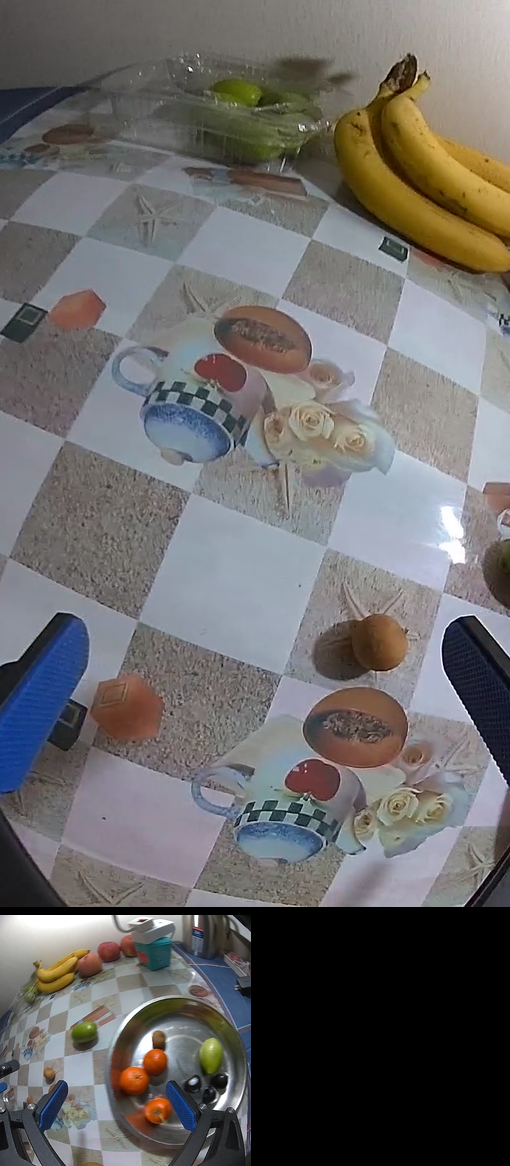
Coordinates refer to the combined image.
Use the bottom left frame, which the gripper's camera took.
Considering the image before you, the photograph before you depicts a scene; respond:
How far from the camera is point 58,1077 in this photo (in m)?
0.20

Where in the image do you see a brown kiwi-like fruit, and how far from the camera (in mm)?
(158, 1038), 171 mm

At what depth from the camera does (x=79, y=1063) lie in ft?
0.67

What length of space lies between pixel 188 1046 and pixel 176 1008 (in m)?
0.07

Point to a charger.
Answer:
(247, 982)

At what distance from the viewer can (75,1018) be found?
0.818ft

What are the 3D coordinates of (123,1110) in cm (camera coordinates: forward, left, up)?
(13.4, 0.1, -9.1)

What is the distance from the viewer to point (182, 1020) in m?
0.19

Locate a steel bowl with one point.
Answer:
(232, 1031)

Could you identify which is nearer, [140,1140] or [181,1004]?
[140,1140]

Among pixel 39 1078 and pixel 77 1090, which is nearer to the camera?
pixel 77 1090

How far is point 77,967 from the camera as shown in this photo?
0.913ft

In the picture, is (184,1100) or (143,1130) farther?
(143,1130)

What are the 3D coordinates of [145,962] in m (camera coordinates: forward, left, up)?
(0.255, -0.056, 0.202)

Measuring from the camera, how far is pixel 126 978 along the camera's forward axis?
26.6 centimetres

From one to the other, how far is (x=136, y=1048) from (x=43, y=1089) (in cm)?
21.6

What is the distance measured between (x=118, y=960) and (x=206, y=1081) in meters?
0.39

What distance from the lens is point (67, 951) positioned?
0.30m

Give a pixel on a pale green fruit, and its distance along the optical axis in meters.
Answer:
(210, 1055), 0.134 meters

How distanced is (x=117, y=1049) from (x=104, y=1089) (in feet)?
0.23

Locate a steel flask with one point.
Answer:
(202,934)

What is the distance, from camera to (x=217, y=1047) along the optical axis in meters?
0.13

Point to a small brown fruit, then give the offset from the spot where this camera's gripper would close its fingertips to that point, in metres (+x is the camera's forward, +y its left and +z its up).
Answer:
(48, 1072), offset (0.064, 0.140, -0.018)
